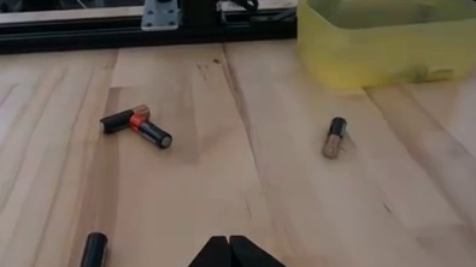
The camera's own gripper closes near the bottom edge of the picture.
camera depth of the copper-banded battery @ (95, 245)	25.6 cm
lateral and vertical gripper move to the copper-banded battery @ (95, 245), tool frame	Left by 7.7 cm, down by 6.8 cm
